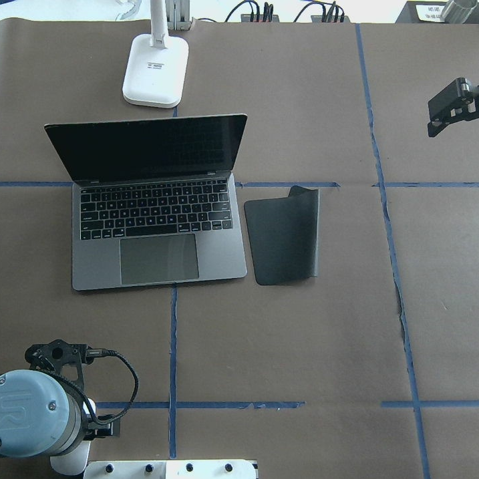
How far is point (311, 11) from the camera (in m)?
1.184
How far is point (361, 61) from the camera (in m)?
1.009
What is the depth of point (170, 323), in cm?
80.3
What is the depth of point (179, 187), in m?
0.888
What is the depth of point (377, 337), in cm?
79.4
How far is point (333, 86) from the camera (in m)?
0.983
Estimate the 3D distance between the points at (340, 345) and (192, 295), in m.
0.264
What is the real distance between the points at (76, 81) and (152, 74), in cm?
16.2
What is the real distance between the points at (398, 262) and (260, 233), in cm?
25.4
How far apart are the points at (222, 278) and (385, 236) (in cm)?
31.4
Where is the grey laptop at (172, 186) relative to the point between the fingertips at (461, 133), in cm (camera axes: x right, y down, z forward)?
-41.5, 4.7, 22.9
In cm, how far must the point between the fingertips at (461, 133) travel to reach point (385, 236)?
25.0
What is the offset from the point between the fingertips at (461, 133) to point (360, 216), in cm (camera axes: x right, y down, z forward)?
-5.8, 10.4, 22.4
